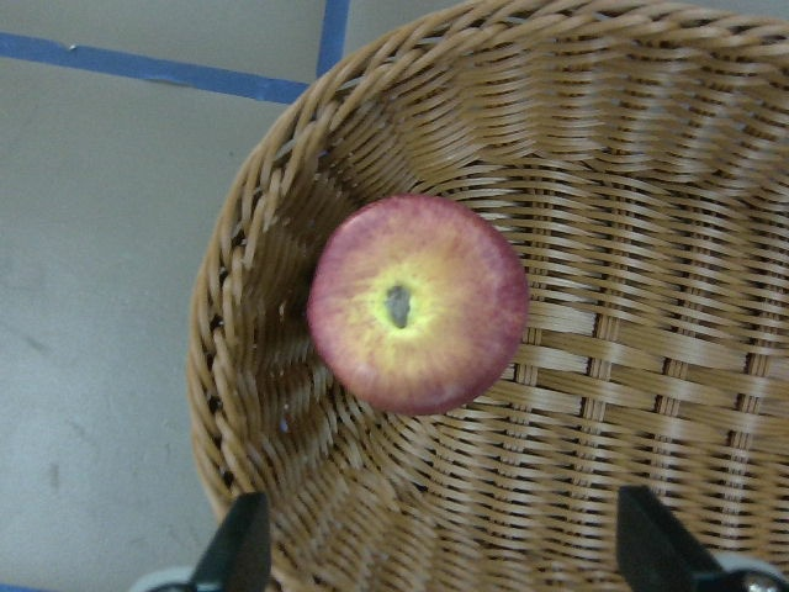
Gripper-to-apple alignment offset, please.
left 0.6 centimeters, up 5.4 centimeters
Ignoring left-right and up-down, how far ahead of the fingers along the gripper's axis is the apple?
1.4 centimeters
